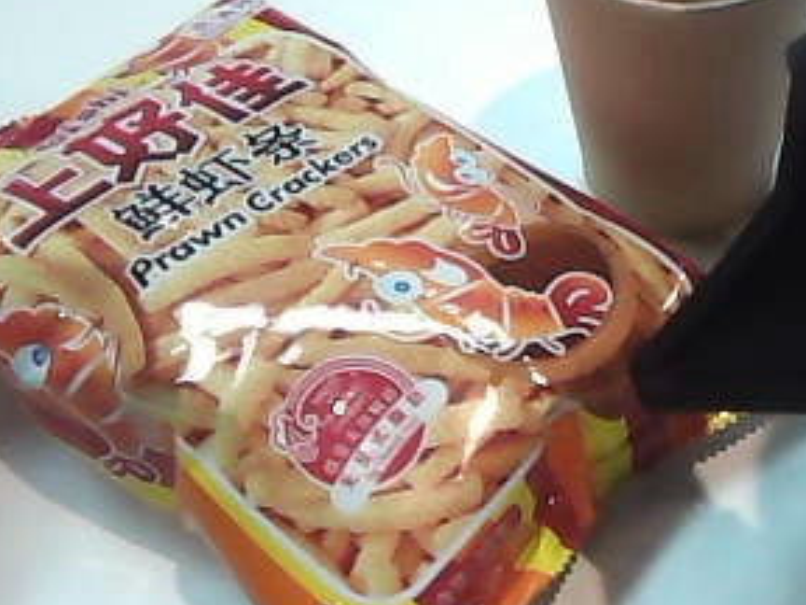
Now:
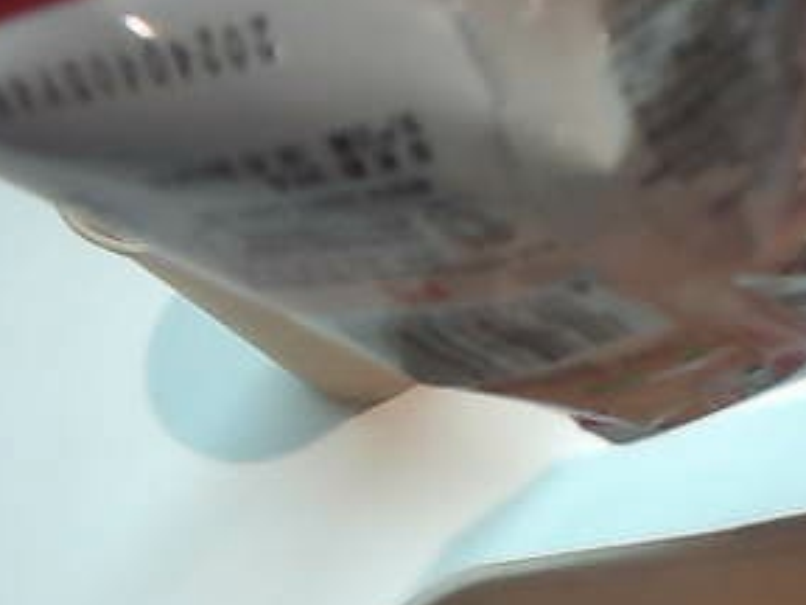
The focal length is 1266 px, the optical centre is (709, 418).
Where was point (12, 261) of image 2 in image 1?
out of view
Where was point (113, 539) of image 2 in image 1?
out of view
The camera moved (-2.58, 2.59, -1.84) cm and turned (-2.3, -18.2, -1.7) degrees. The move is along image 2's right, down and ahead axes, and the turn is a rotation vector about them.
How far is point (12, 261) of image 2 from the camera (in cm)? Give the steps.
In image 1: out of view, so can't triangulate
Depth ≈ 42.0 cm
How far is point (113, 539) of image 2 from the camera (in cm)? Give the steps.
In image 1: out of view, so can't triangulate
Depth ≈ 36.1 cm
